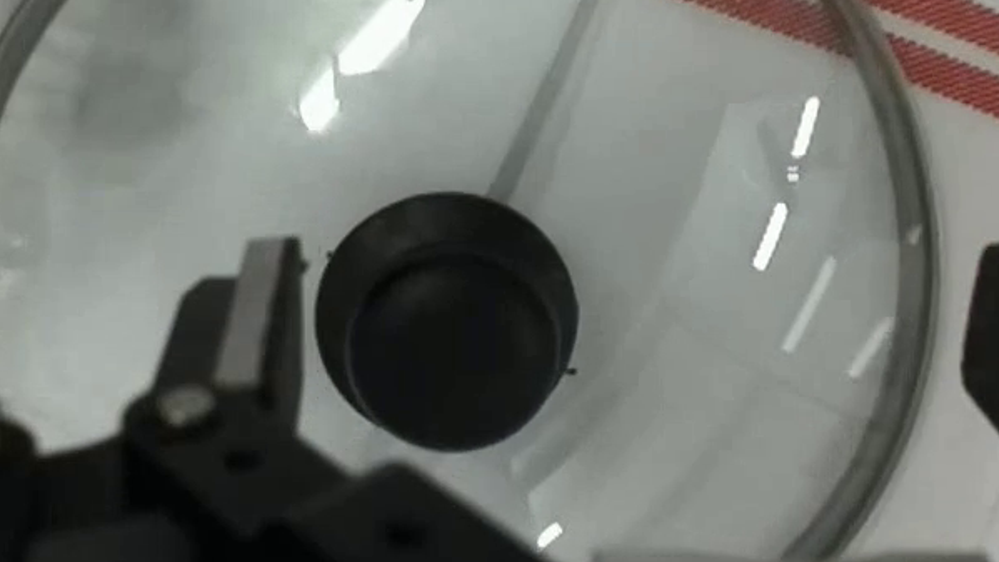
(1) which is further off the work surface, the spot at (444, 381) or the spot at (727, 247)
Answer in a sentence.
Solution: The one that's higher is the spot at (444, 381).
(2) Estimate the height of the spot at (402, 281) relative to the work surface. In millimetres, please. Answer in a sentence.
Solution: Relative to the work surface, the height of the spot at (402, 281) is 63 millimetres.
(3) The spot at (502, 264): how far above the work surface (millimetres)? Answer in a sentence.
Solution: Relative to the work surface, the height of the spot at (502, 264) is 61 millimetres.
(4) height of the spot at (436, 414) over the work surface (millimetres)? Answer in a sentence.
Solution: The spot at (436, 414) is 65 millimetres above the work surface.
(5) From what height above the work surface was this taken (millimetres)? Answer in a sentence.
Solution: The camera is 307 millimetres above the work surface.
